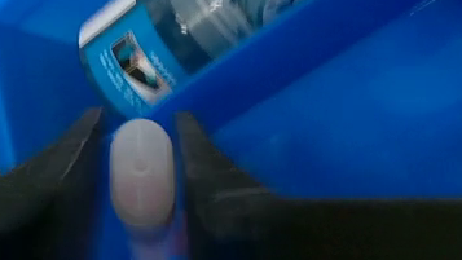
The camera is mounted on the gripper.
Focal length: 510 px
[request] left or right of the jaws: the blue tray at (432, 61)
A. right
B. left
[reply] A. right
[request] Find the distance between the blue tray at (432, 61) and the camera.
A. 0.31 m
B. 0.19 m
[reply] B. 0.19 m
